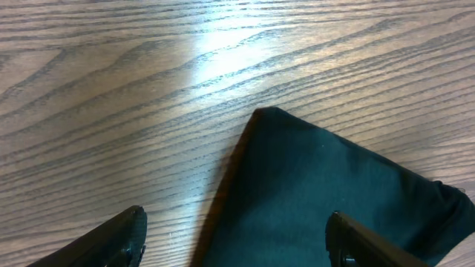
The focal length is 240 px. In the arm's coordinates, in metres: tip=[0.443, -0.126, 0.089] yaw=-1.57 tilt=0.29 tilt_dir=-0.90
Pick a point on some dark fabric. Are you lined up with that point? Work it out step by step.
Dark fabric: pixel (309, 175)
Going straight down, the gripper lands at: (209, 144)
Offset right in the picture ≈ 0.078 m
Offset up in the picture ≈ -0.026 m
Picture right, in the arm's axes = (cos(yaw), sin(yaw)) = (cos(-1.57), sin(-1.57)) = (0.001, -1.000)
Picture up, in the arm's axes = (-sin(yaw), cos(yaw)) = (1.000, 0.001)
Move = offset right × picture right + offset up × picture up = 0.078 × (0.001, -1.000) + (-0.026) × (1.000, 0.001) = (-0.026, -0.078) m
Goal = tip + move = (0.443, -0.126) + (-0.026, -0.078) = (0.417, -0.204) m
Distance to move = √((-0.026)² + (-0.078)²) = 0.082 m
Lined up (within 0.02 m)? 0.082 ≥ 0.02, so no
